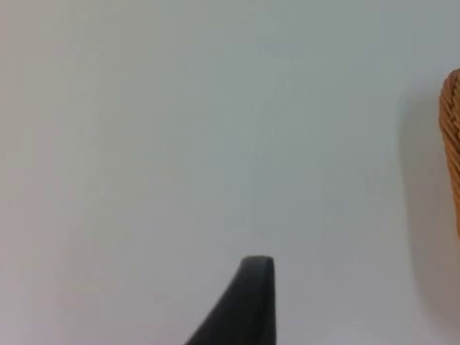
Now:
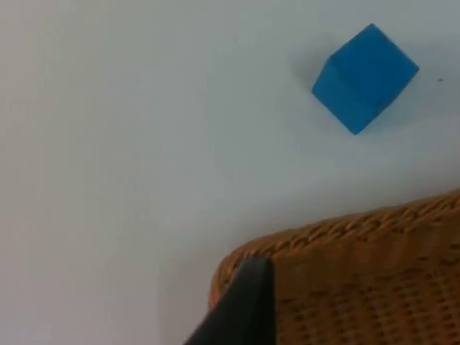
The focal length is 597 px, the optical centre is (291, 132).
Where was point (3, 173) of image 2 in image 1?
[295, 32]
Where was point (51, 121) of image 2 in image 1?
[331, 6]
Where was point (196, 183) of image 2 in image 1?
[433, 55]
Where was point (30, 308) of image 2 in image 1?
[304, 111]
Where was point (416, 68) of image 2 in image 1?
out of view
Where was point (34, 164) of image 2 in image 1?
[316, 29]
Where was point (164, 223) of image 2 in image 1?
[404, 76]
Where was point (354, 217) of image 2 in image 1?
out of view
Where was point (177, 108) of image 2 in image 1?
[423, 7]
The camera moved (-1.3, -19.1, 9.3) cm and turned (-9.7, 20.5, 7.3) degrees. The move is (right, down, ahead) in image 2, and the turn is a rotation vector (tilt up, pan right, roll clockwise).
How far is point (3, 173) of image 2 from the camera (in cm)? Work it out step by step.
In image 1: (295, 32)
Lens distortion: small
Without the rotation = (295, 32) rotated by (9.7, -20.5, -7.3) degrees = (45, -73)
Parallax in y = -73 − 173 = -246 px
Pixels from centre = -73 − 132 = -205 px
Depth = (focal length × move down − pixels from centre × move ahead) / parallax = (597 × (-19.1) − (-205) × 9.3) / (-246) = (-11402.7 − (-1906.5)) / (-246) = -9496.2 / (-246) = 38.6 cm
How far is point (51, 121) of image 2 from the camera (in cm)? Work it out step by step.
In image 1: (331, 6)
Lens distortion: small
Without the rotation = (331, 6) rotated by (9.7, -20.5, -7.3) degrees = (83, -104)
Parallax in y = -104 − 121 = -225 px
Pixels from centre = -104 − 132 = -236 px
Depth = (focal length × move down − pixels from centre × move ahead) / parallax = (597 × (-19.1) − (-236) × 9.3) / (-225) = (-11402.7 − (-2194.8)) / (-225) = -9207.9 / (-225) = 40.9 cm
